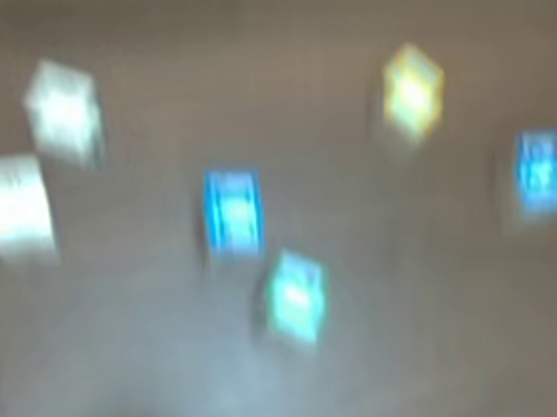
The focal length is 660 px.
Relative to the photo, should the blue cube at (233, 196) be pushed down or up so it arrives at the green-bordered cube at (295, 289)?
Down.
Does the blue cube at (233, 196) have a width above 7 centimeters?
No.
